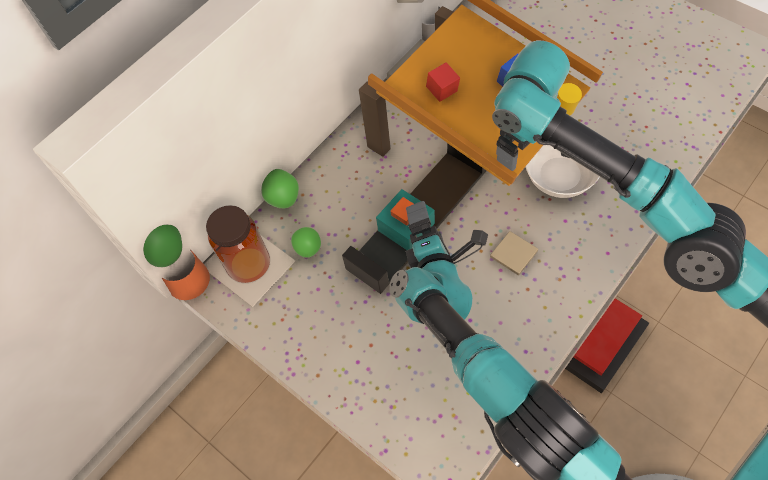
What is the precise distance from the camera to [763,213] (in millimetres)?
2508

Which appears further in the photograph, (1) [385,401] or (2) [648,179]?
(1) [385,401]

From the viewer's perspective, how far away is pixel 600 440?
985 mm

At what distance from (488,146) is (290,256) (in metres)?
0.50

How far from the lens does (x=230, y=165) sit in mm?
1472

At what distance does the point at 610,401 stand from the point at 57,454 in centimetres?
164.3

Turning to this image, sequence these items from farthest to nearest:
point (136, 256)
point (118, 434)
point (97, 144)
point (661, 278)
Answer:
1. point (661, 278)
2. point (118, 434)
3. point (136, 256)
4. point (97, 144)

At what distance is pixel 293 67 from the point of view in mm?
1461

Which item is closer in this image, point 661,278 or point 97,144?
point 97,144

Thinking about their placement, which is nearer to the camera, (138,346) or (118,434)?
(138,346)

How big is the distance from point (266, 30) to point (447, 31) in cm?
42.5

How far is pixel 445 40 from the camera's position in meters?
1.54

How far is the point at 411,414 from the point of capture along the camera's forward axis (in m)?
1.41

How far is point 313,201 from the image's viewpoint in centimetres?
165.7

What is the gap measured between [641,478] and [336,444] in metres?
0.91

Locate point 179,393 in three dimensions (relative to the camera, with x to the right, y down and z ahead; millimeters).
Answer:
(-668, 502, 2346)

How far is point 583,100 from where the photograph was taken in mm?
1739

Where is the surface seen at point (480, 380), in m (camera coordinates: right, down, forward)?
(0.139, 0.202, 1.032)

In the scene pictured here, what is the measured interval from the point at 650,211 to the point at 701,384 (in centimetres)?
138.4

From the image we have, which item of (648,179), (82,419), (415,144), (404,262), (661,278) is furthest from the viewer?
(661,278)

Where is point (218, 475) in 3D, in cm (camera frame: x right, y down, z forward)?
(-51.0, 72.6, 221.4)

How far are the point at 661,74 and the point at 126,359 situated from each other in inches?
63.83

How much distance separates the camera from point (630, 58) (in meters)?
1.79
